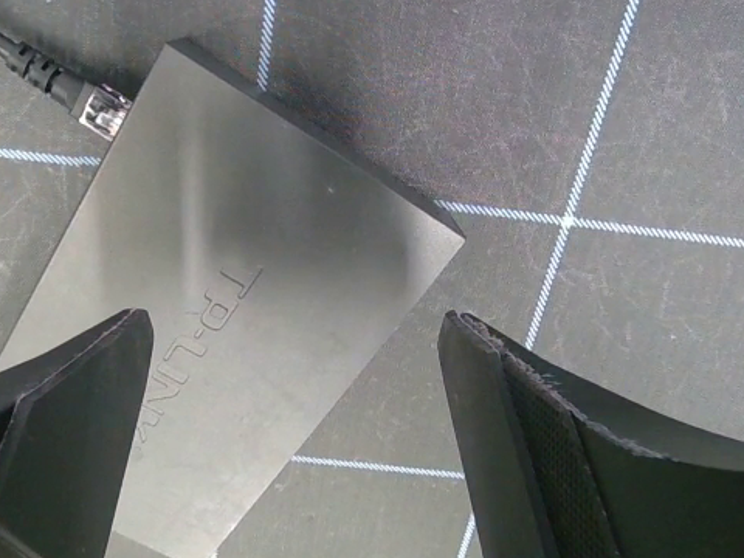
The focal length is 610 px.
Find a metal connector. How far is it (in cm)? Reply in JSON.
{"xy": [104, 107], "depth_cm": 16.5}
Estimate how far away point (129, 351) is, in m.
0.130
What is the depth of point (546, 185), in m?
0.193
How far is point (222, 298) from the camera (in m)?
0.181
